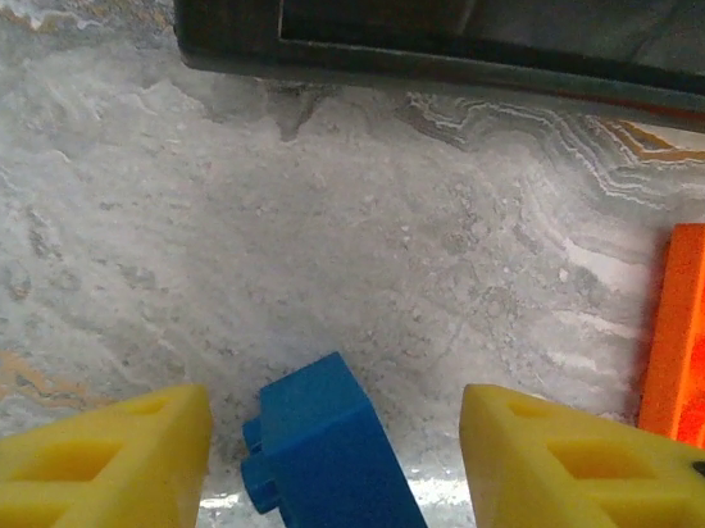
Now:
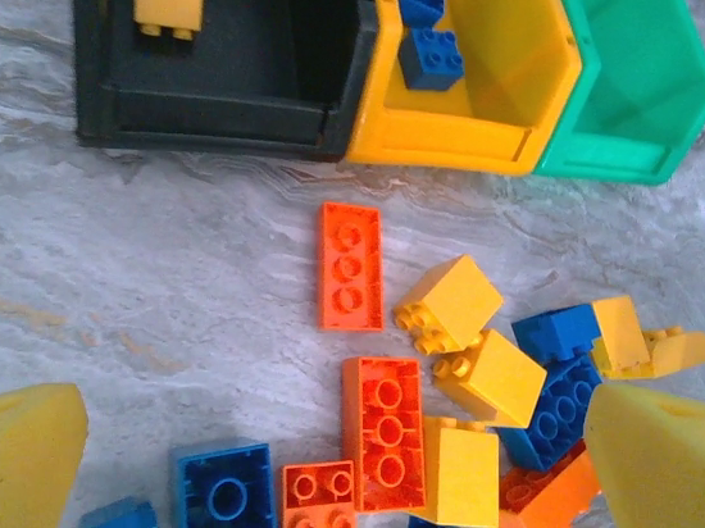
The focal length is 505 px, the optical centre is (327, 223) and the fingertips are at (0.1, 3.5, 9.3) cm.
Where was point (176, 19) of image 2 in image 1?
out of view
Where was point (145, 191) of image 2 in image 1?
[323, 158]
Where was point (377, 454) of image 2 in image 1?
out of view
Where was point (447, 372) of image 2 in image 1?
out of view
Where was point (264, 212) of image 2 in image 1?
[556, 219]
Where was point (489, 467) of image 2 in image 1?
out of view
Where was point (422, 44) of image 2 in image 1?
out of view
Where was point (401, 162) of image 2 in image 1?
out of view
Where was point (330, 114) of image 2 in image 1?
out of view
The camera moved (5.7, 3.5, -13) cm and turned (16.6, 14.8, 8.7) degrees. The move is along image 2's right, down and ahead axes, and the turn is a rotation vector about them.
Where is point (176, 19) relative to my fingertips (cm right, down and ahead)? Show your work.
Same point in image 1: out of view, so can't triangulate
Depth by eye: about 24.9 cm
Right of the camera: about -7.6 cm
Down from the camera: about -10.2 cm
From the fingertips = (right, down, depth) - fingertips = (-7.6, -10.2, 24.9) - (0.1, 3.5, 9.3) = (-7.7, -13.7, 15.6) cm
If I closed now, would that point be between the fingertips? no
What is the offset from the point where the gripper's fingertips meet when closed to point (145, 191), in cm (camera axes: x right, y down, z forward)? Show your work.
Same point in image 1: (323, 158)
Lens distortion: small
With the camera's turn undone = (323, 158) rotated by (-16.6, -14.8, -8.7) degrees = (190, 318)
Parallax in y = 318 - 191 = 127 px
Pixels from centre = 318 - 223 = 95 px
Depth = (focal length * move down - pixels from centre * move ahead) / parallax = (505 * 3.5 - 95 * (-13)) / 127 = (1767.5 - (-1235)) / 127 = 3002.5 / 127 = 23.6 cm
Right of the camera = (x - centre x) * depth / focal length = (145 - 327) * 23.6 / 505 = -8.5 cm
Down from the camera = (y - centre y) * depth / focal length = (191 - 223) * 23.6 / 505 = -1.5 cm
From the fingertips = (right, down, depth) - fingertips = (-8.5, -1.5, 23.6) - (0.1, 3.5, 9.3) = (-8.6, -5.0, 14.3) cm
If I closed now, would that point be between the fingertips? no
